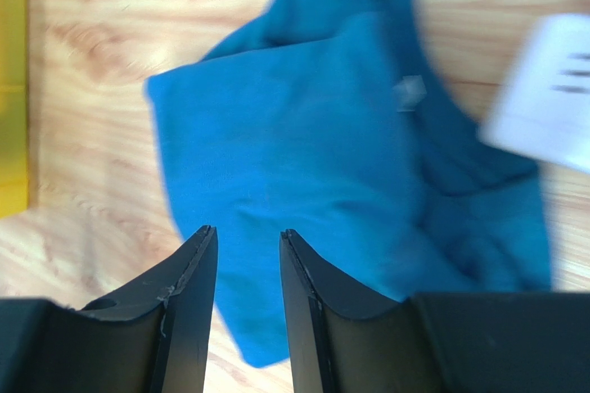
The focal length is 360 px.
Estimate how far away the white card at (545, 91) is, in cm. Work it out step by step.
Actual size ≈ 6.1 cm
Endpoints: (545, 17), (545, 161)
Apparent size = 161 - 17 = 144 px
Depth = focal length × actual size / apparent size = 360 × 6.1 / 144 = 15.2 cm
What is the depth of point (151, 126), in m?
0.351
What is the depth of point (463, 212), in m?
0.223
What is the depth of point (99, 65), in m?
0.372
